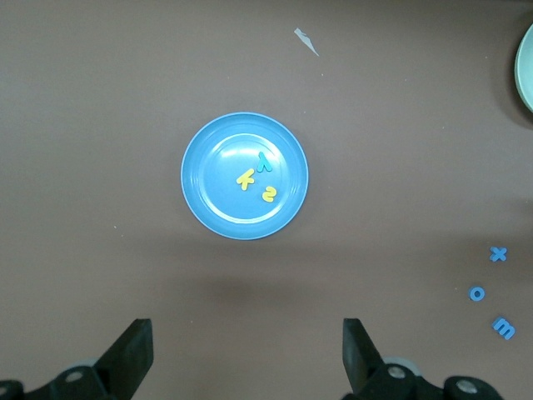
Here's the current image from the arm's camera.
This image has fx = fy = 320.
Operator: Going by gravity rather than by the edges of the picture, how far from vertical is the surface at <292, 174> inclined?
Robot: 76°.
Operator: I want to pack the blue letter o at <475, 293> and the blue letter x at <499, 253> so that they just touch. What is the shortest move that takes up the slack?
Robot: 2 inches.
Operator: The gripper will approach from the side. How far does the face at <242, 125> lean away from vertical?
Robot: 71°.
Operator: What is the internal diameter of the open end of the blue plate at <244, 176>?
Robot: 7 inches.
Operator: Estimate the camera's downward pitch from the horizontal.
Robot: 86°.
